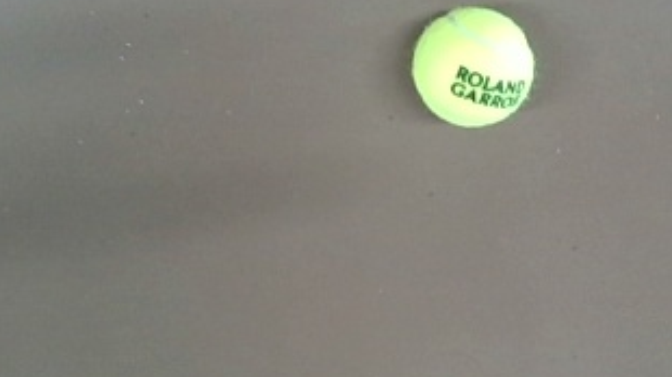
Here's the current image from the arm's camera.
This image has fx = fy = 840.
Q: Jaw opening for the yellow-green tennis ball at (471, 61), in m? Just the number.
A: 0.066
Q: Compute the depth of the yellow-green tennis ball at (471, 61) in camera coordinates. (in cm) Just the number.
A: 45.2
